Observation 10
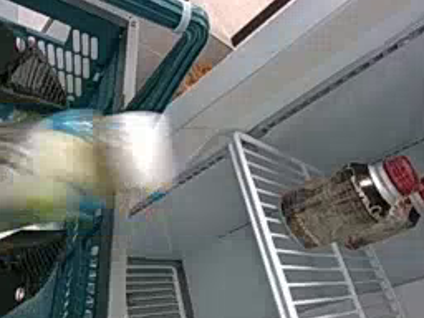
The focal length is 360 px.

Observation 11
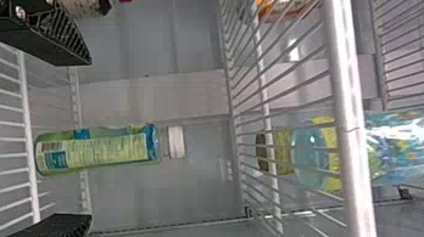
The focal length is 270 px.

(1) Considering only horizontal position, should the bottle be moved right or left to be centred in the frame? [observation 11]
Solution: right
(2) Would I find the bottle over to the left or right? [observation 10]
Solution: right
